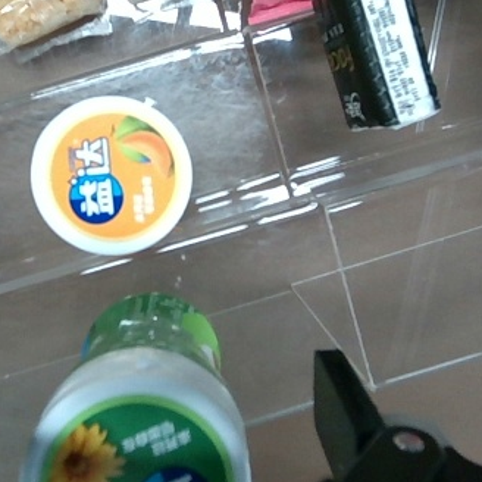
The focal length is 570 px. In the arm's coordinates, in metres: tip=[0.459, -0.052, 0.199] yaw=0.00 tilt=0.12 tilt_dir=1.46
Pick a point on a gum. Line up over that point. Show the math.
Gum: pixel (137, 435)
Going straight down, the gripper lands at: (154, 357)
Offset right in the image: about -0.002 m
Offset up in the image: about -0.009 m
Image right, in the arm's axes = (cos(yaw), sin(yaw)) = (cos(0.00), sin(0.00)) = (1.000, 0.000)
Image up, in the arm's axes = (-sin(yaw), cos(yaw)) = (0.000, 1.000)
Move = offset right * image right + offset up * image up = -0.002 * (1.000, 0.000) + (-0.009) * (0.000, 1.000) = (-0.002, -0.009) m
Goal = tip + move = (0.459, -0.052) + (-0.002, -0.009) = (0.457, -0.061) m
Length of the move = sqrt((-0.002)^2 + (-0.009)^2) = 0.009 m
Lined up already (within 0.02 m)? 0.009 < 0.02, so yes
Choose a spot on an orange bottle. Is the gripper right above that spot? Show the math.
Orange bottle: pixel (112, 174)
Going straight down, the gripper lands at: (154, 357)
Offset right in the image: about -0.014 m
Offset up in the image: about 0.050 m
Image right, in the arm's axes = (cos(yaw), sin(yaw)) = (cos(0.00), sin(0.00)) = (1.000, 0.000)
Image up, in the arm's axes = (-sin(yaw), cos(yaw)) = (0.000, 1.000)
Move = offset right * image right + offset up * image up = -0.014 * (1.000, 0.000) + 0.050 * (0.000, 1.000) = (-0.014, 0.050) m
Goal = tip + move = (0.459, -0.052) + (-0.014, 0.050) = (0.445, -0.002) m
Length of the move = sqrt((-0.014)^2 + 0.050^2) = 0.052 m
Lined up (within 0.02 m)? 0.052 >= 0.02, so no
